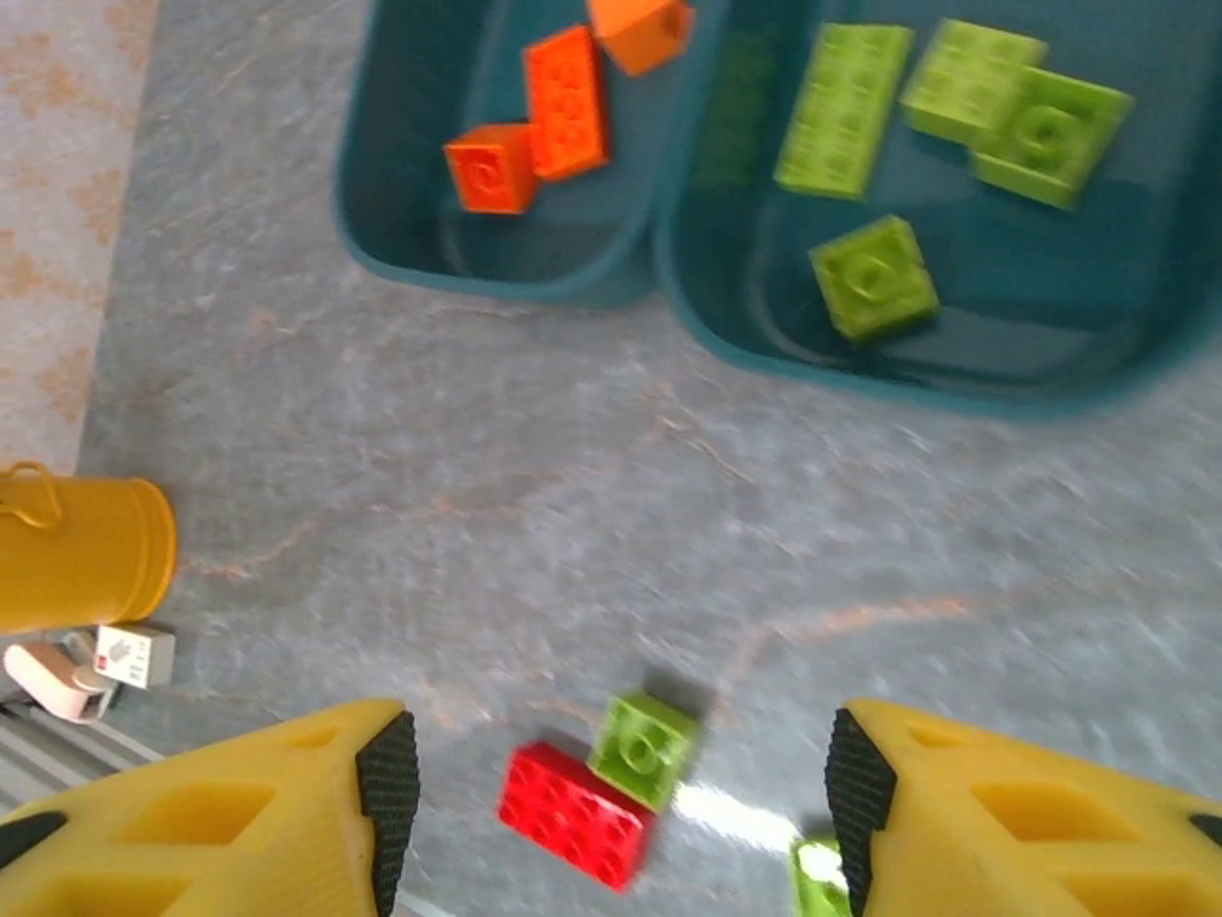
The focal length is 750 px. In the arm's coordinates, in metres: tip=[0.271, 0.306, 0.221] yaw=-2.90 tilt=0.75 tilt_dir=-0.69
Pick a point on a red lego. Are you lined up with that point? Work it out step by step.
Red lego: pixel (554, 801)
Going straight down, the gripper lands at: (889, 610)
Offset right in the image ~ -0.129 m
Offset up in the image ~ -0.080 m
Image right, in the arm's axes = (cos(yaw), sin(yaw)) = (cos(-2.90), sin(-2.90)) = (-0.971, -0.239)
Image up, in the arm's axes = (-sin(yaw), cos(yaw)) = (0.239, -0.971)
Move = offset right * image right + offset up * image up = -0.129 * (-0.971, -0.239) + (-0.080) * (0.239, -0.971) = (0.106, 0.109) m
Goal = tip + move = (0.271, 0.306) + (0.106, 0.109) = (0.377, 0.415) m
Length of the move = sqrt(0.106**2 + 0.109**2) = 0.152 m
Lined up (within 0.02 m)? 0.152 >= 0.02, so no
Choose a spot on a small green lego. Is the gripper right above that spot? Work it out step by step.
Small green lego: pixel (875, 285)
Going straight down, the gripper lands at: (889, 610)
Offset right in the image ~ 0.004 m
Offset up in the image ~ 0.113 m
Image right, in the arm's axes = (cos(yaw), sin(yaw)) = (cos(-2.90), sin(-2.90)) = (-0.971, -0.239)
Image up, in the arm's axes = (-sin(yaw), cos(yaw)) = (0.239, -0.971)
Move = offset right * image right + offset up * image up = 0.004 * (-0.971, -0.239) + 0.113 * (0.239, -0.971) = (0.023, -0.111) m
Goal = tip + move = (0.271, 0.306) + (0.023, -0.111) = (0.294, 0.195) m
Length of the move = sqrt(0.023**2 + (-0.111)**2) = 0.113 m
Lined up (within 0.02 m)? 0.113 >= 0.02, so no
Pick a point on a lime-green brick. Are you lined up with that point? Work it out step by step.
Lime-green brick: pixel (1041, 151)
Going straight down, the gripper lands at: (889, 610)
Offset right in the image ~ 0.057 m
Offset up in the image ~ 0.149 m
Image right, in the arm's axes = (cos(yaw), sin(yaw)) = (cos(-2.90), sin(-2.90)) = (-0.971, -0.239)
Image up, in the arm's axes = (-sin(yaw), cos(yaw)) = (0.239, -0.971)
Move = offset right * image right + offset up * image up = 0.057 * (-0.971, -0.239) + 0.149 * (0.239, -0.971) = (-0.020, -0.158) m
Goal = tip + move = (0.271, 0.306) + (-0.020, -0.158) = (0.251, 0.148) m
Length of the move = sqrt((-0.020)**2 + (-0.158)**2) = 0.159 m
Lined up (within 0.02 m)? 0.159 >= 0.02, so no
